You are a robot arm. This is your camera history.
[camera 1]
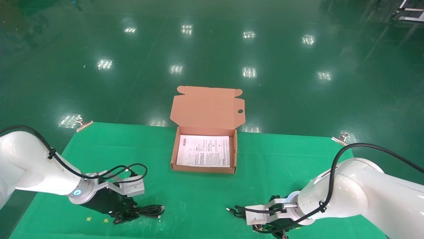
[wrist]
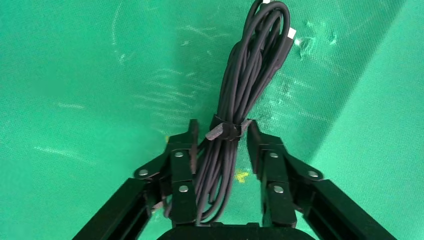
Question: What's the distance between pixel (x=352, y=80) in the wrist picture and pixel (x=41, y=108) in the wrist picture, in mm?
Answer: 256

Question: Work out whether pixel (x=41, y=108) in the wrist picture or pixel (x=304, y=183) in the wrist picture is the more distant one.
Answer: pixel (x=41, y=108) in the wrist picture

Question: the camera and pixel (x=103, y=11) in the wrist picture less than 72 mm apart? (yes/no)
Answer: No.

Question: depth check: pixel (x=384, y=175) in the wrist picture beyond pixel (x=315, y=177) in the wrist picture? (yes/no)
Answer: Yes.

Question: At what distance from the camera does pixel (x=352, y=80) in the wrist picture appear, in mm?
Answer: 174

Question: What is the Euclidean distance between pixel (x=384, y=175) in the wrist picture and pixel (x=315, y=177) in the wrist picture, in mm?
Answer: 140

